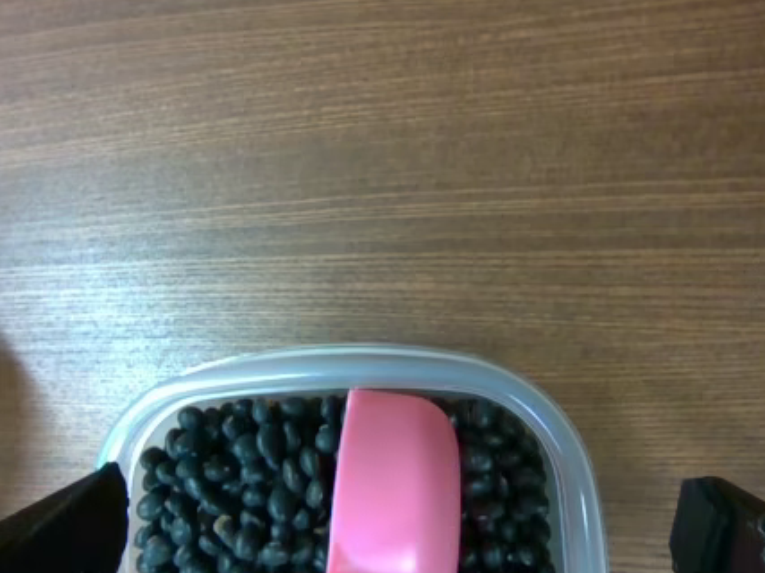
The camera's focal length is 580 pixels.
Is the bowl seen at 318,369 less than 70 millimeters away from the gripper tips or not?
No
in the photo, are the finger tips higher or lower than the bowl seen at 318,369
Lower
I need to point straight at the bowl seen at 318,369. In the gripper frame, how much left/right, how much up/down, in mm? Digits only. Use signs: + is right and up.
-29, -26
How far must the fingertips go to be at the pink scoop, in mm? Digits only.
65
